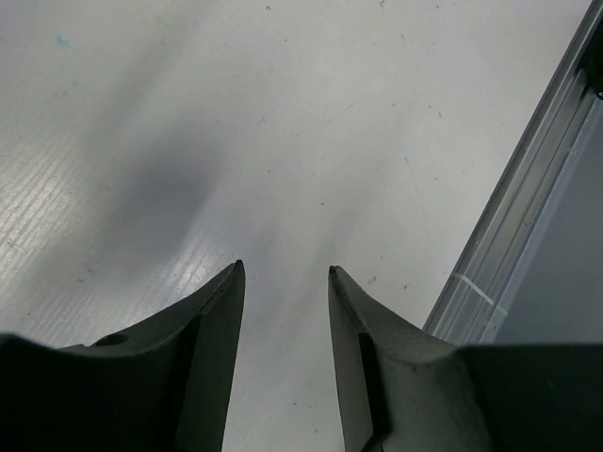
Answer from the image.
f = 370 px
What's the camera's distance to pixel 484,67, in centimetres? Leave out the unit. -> 36.1
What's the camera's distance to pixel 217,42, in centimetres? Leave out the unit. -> 23.8
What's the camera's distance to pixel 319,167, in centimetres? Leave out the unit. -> 28.4
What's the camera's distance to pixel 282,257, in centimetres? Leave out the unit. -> 27.7
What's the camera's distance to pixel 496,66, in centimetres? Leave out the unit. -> 36.9
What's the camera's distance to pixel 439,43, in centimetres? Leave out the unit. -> 33.0
